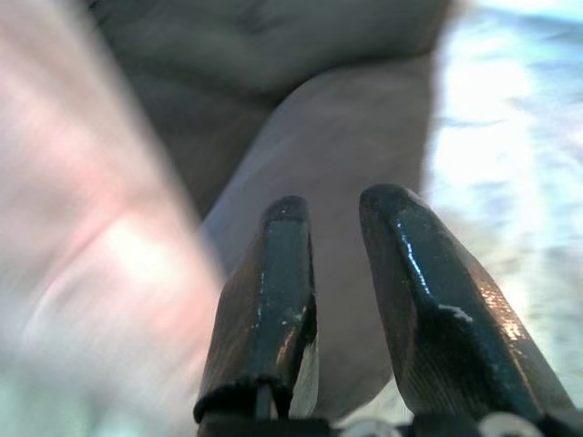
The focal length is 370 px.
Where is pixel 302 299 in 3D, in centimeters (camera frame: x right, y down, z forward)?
(0.2, 1.4, 5.8)

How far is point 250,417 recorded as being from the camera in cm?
5.8

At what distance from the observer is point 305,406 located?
0.215 ft

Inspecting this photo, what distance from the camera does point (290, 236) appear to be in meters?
0.068

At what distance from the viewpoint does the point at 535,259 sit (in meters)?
1.007

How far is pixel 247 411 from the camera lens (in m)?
0.062

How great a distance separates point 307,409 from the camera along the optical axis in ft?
0.216

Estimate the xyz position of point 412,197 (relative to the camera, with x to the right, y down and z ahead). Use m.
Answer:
(0.026, -0.003, 0.078)

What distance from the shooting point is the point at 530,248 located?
1.031 meters

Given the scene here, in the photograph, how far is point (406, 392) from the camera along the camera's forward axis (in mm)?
70

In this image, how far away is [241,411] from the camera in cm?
6.2

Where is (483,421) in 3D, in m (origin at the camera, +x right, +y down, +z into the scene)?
(0.031, 0.034, 0.058)
